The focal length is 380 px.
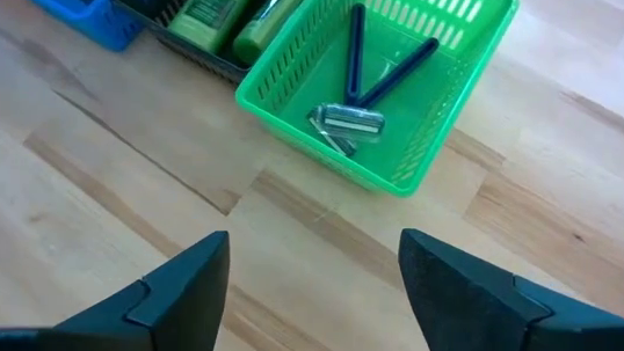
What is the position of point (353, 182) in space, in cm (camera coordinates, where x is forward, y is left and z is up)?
(26.0, -2.7, -0.5)

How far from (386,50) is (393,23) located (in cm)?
2.2

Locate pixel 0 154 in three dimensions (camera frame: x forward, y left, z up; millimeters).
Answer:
(257, 225, 15)

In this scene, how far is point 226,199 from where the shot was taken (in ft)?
0.832

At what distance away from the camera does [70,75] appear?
28.0cm

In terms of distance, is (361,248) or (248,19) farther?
(248,19)

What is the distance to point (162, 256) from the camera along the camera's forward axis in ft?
0.786

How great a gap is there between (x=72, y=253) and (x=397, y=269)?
0.213 meters

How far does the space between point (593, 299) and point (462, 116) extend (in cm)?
14.3

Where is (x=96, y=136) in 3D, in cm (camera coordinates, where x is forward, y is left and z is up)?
(26.5, 15.6, 2.9)

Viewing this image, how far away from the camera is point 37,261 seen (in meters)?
0.235

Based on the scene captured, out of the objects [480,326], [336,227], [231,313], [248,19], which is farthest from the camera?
[248,19]

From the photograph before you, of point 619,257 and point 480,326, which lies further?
point 619,257

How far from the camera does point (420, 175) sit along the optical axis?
0.205 meters

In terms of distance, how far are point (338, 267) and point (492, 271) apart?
0.554 ft

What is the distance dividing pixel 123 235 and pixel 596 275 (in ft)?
1.008

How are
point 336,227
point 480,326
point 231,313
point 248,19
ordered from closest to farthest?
point 480,326 → point 231,313 → point 336,227 → point 248,19

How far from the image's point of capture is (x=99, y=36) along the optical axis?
0.257m

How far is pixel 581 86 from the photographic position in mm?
293

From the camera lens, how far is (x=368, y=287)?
0.786 feet

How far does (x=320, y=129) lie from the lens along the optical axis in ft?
0.828

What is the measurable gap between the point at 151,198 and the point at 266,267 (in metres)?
0.092

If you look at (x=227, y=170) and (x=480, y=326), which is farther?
(x=227, y=170)
